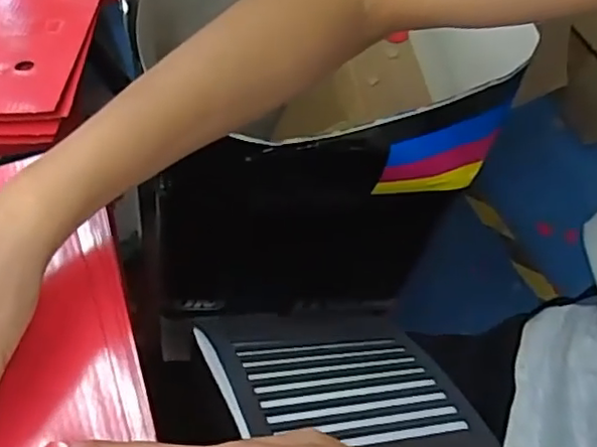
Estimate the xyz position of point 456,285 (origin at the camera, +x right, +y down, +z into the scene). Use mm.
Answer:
(289, 107, 1260)

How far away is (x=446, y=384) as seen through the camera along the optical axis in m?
0.373

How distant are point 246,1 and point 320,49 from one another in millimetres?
50

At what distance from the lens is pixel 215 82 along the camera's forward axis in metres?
0.305

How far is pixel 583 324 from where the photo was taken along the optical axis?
1.620ft

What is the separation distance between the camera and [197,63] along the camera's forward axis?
0.303 metres

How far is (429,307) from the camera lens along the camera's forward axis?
1236mm

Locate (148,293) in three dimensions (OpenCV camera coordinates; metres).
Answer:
(-0.294, 0.128, 1.179)

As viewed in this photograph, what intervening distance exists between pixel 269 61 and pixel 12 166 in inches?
6.53

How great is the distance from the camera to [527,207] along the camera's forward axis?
1342 mm

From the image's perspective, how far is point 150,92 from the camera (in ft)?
0.970

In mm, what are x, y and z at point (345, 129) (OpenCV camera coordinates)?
(29, -66, 420)

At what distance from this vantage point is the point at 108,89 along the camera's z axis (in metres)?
0.977

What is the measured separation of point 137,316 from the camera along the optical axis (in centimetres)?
117.3
